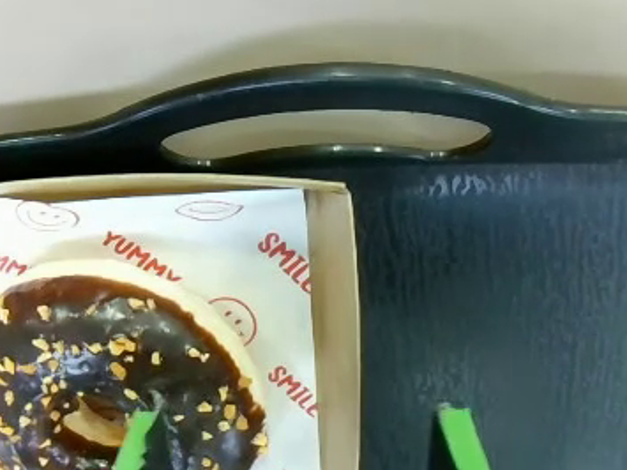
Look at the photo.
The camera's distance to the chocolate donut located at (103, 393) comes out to 16.3 centimetres.
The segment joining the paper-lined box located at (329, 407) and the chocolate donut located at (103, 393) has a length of 6.3 centimetres.
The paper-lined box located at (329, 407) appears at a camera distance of 17.4 centimetres.
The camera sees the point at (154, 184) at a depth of 15.1 centimetres.
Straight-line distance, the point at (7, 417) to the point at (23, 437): 0.8 centimetres.
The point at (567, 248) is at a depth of 18.1 centimetres.
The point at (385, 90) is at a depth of 13.6 centimetres.
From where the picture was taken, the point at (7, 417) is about 16.5 centimetres away.
